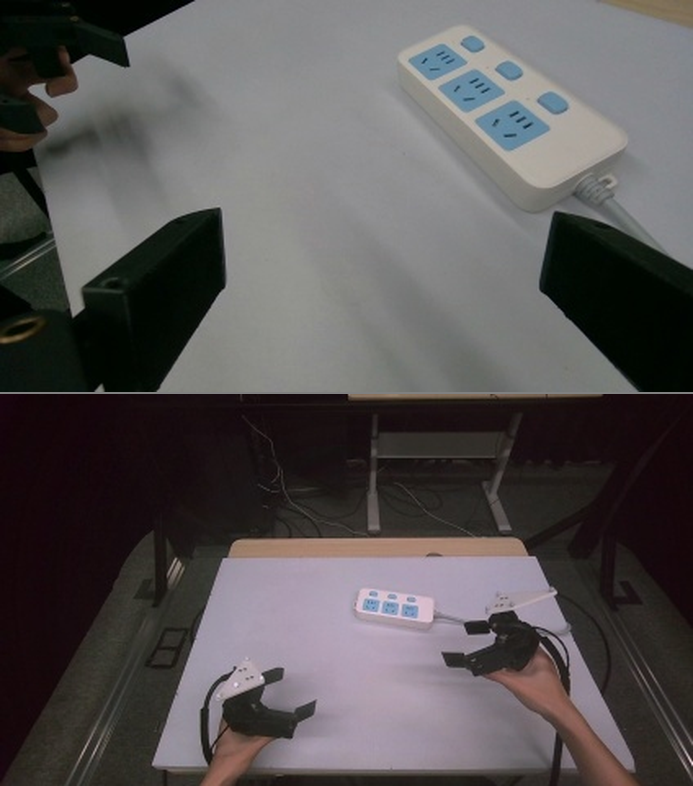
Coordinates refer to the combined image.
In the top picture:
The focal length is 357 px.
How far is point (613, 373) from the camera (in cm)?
17.1
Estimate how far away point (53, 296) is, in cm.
103.5
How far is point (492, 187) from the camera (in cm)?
23.9
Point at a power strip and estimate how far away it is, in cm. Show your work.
Pixel: (508, 119)
Endpoints: (476, 163), (539, 74)
Apparent size = sqrt((539 - 476)^2 + (163 - 74)^2) = 109 px
Actual size: about 7.7 cm
Depth = focal length * actual size / apparent size = 357 * 7.7 / 109 = 25.2 cm
